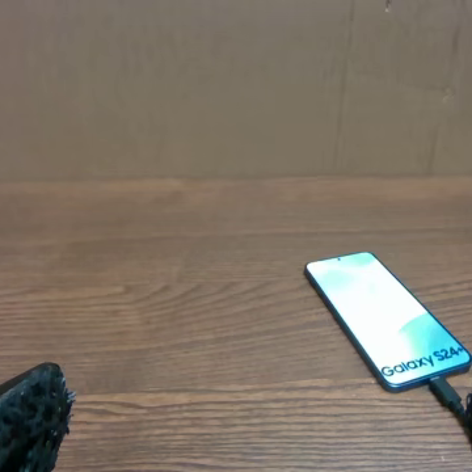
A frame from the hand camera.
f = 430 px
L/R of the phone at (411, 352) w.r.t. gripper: Right
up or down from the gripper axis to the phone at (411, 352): Down
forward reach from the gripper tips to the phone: 17.7 centimetres
